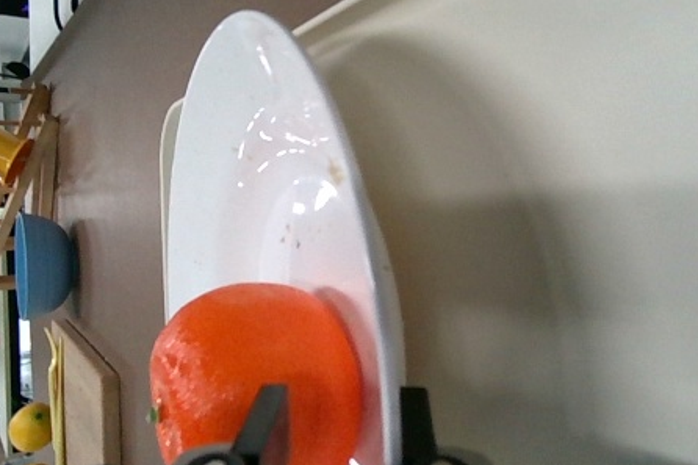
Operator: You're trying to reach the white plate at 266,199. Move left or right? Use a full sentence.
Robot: In this image, the white plate at 266,199 sits on the gripper's left.
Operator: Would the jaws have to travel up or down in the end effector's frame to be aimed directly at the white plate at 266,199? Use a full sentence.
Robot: To aim directly at the white plate at 266,199, the end effector must shift, in its own frame, up.
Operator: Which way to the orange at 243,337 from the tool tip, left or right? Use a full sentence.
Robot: Relative to the gripper, the orange at 243,337 is on the left.
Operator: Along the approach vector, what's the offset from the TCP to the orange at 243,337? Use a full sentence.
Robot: In the pointing direction, the distance still to close between the jaws and the orange at 243,337 is 1.9 centimetres.
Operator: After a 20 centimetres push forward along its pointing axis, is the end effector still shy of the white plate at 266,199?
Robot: Nope
